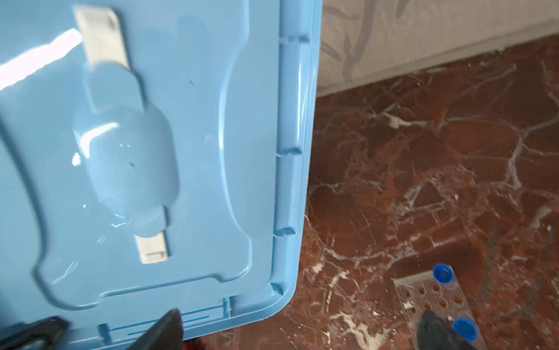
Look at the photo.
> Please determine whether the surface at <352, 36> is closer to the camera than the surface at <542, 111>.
no
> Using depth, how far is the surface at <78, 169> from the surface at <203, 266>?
approx. 11.0 cm
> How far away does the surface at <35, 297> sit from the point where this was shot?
approx. 19.6 cm
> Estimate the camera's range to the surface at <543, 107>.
approx. 32.4 cm
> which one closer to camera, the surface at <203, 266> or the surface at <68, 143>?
the surface at <68, 143>
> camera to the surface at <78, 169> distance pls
approx. 15.8 cm
